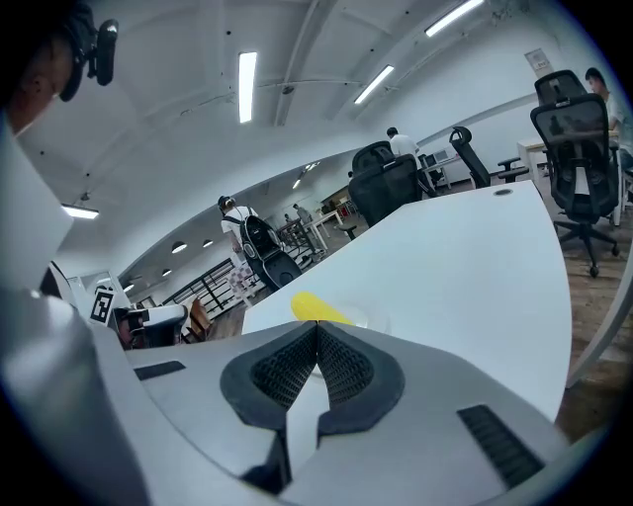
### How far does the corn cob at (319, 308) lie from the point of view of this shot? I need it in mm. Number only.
221

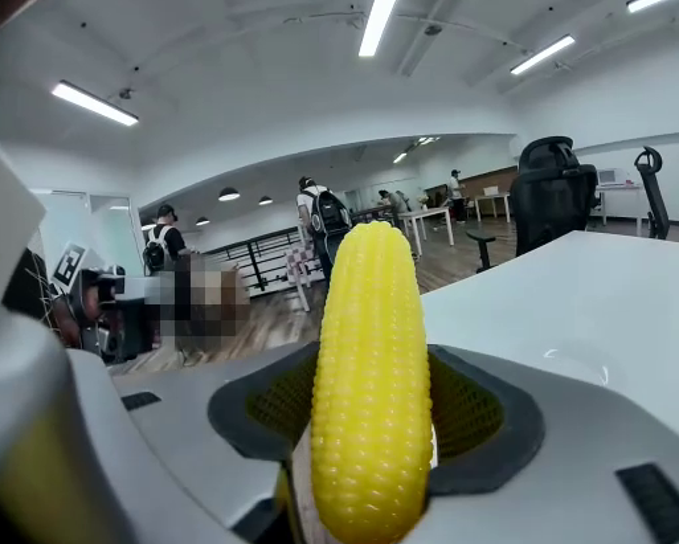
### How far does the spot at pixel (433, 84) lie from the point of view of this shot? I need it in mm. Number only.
2615

